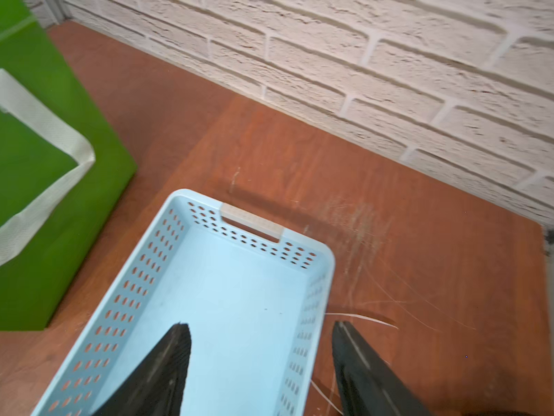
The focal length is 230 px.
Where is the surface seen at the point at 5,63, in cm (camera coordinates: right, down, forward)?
(-22.4, -11.1, 17.5)

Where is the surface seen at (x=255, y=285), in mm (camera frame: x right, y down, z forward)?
(-32, 99, 321)

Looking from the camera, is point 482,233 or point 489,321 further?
point 482,233

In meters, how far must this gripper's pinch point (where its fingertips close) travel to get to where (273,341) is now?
0.227

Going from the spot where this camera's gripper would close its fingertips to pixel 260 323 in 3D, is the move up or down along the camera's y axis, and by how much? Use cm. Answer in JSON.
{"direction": "down", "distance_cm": 9.0}

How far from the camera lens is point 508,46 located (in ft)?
0.952

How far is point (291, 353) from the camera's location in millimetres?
284

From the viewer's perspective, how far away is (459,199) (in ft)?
1.424

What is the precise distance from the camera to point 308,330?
9.96 inches

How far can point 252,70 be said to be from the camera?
1.526 ft

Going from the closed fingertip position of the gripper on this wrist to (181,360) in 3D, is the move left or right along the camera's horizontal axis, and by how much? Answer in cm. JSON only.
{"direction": "left", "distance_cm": 2.8}

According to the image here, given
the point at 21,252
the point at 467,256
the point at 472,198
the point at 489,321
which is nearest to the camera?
the point at 21,252

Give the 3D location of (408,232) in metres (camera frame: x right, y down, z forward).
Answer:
(0.209, 0.035, 0.390)

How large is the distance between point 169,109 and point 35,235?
30.8 cm

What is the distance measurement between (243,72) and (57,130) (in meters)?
0.356

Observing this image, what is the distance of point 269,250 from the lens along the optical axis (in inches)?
12.38

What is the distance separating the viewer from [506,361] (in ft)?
1.071

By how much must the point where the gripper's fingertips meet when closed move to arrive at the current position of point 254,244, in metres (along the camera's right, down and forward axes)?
(-0.026, -0.003, 0.221)

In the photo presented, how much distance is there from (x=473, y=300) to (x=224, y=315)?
354mm

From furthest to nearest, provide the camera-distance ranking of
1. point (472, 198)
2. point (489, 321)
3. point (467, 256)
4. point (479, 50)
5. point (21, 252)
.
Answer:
point (472, 198) > point (467, 256) > point (489, 321) > point (479, 50) > point (21, 252)

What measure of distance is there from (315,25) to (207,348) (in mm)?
451

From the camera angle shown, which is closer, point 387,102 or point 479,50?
point 479,50

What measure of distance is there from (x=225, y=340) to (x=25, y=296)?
0.727 feet

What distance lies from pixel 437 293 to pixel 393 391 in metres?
0.354

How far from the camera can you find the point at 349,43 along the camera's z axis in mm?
356

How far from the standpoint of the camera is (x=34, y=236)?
22.4 cm

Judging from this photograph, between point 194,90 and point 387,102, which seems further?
point 194,90
